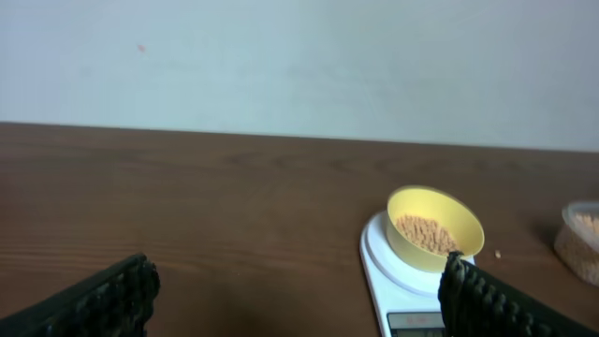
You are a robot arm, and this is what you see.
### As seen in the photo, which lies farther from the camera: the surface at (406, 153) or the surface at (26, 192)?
surface at (406, 153)

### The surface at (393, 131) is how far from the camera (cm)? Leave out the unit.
69.6

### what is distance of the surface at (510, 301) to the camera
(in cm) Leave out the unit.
6.7

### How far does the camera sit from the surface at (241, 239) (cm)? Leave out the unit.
42.7

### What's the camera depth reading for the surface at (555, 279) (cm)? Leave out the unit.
43.4

